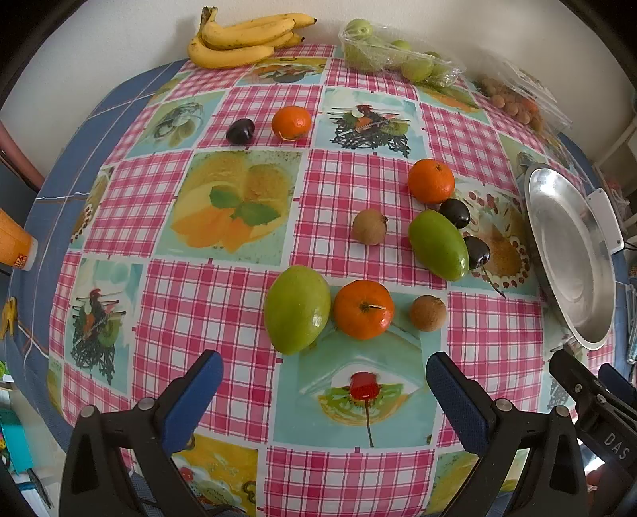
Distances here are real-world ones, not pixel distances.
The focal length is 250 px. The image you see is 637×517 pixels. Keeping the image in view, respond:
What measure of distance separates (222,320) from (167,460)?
128mm

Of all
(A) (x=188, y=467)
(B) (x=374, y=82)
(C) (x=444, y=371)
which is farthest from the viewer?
(B) (x=374, y=82)

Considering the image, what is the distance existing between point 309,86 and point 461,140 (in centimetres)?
20.1

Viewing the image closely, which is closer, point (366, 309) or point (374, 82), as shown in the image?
point (366, 309)

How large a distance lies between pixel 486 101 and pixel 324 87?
296 millimetres

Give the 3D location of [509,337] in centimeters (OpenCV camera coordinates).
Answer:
(16.2, 5.0, 16.4)

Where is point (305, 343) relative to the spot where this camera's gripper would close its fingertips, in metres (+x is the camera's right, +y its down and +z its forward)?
(-0.010, 0.003, 0.010)

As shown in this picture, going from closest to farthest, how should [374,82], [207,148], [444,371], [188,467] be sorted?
[444,371], [188,467], [207,148], [374,82]

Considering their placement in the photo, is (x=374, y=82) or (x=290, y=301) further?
(x=374, y=82)

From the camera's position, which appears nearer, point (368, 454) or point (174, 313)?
point (368, 454)

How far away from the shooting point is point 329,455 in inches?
5.37

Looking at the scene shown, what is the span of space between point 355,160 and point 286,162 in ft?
0.21

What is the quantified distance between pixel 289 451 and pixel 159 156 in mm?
311

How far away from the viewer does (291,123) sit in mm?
181

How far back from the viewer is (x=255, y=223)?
0.606 feet

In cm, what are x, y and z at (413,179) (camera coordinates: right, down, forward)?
(7.3, -8.2, 17.7)

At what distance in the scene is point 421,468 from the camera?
0.433ft

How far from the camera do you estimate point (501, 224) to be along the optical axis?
0.638 feet

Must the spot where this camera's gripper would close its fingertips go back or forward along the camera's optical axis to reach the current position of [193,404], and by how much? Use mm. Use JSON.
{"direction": "back", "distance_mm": 58}

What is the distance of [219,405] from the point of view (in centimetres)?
14.5

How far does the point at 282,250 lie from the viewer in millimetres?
179

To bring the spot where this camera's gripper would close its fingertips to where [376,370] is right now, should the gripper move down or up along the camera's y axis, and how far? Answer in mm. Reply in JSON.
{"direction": "down", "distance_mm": 27}

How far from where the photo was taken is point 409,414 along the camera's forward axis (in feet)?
0.48

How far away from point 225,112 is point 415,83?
0.880 feet

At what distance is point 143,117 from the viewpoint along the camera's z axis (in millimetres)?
233

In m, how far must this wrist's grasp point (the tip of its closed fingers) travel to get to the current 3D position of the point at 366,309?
0.03

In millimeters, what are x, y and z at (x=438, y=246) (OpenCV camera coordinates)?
(79, -23, 153)
